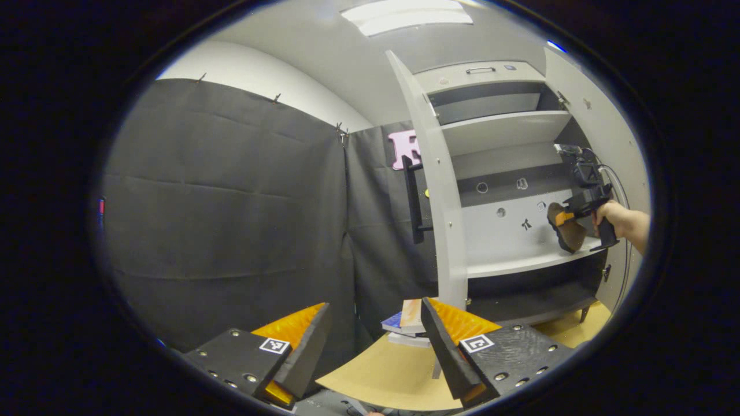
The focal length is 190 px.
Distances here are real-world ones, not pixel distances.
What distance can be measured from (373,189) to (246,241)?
873 mm

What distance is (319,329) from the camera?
111 millimetres

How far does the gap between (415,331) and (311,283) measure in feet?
2.104

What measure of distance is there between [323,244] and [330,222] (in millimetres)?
170

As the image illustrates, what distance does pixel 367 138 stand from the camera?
4.398ft

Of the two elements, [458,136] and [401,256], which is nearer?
[458,136]

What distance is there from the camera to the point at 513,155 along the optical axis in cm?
55.5

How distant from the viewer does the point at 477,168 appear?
0.650 metres

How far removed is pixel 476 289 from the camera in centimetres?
58.0

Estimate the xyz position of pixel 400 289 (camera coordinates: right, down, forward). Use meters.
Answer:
(0.181, 0.575, 1.078)

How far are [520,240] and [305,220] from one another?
1.067m

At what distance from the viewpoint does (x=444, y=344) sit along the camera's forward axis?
0.076m

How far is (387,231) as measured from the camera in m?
1.168

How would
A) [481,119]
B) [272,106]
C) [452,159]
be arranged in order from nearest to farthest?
[481,119] → [452,159] → [272,106]

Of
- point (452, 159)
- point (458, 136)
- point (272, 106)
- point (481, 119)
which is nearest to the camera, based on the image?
point (481, 119)

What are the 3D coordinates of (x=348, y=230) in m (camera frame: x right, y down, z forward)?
(-0.169, 0.156, 1.288)

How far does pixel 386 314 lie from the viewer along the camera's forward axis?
3.571 feet

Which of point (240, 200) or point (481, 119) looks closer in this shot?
point (481, 119)

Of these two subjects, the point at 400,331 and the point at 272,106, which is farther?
the point at 272,106

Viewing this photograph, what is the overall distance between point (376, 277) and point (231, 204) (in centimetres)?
99.5

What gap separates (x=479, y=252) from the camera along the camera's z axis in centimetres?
61.3

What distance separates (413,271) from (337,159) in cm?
105.9

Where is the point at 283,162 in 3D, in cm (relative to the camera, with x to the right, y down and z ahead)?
(-52.8, -33.0, 97.7)
